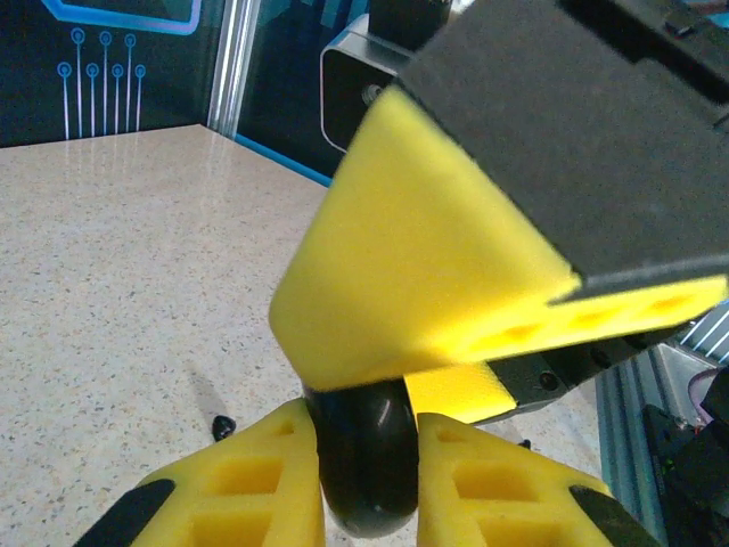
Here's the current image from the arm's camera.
How much farther the surface at (223, 327) is than the surface at (365, 396) from the camera: 30 centimetres.
For the surface at (344, 340) versus the surface at (572, 405), the deeper object is the surface at (572, 405).
Measured in 3D, the distance from the surface at (365, 396) to the surface at (344, 340) is 2 centimetres.
The distance between the lens and the surface at (320, 460) is 8 centimetres.
Seen from the camera, the surface at (226, 479) lies at a depth of 7 centimetres.
The surface at (223, 327) lies at a distance from the surface at (226, 479) of about 33 centimetres.
The range from the camera to the surface at (206, 46) is 71 centimetres.
The straight-line distance between the surface at (572, 405) and the surface at (320, 460) is 43 centimetres.
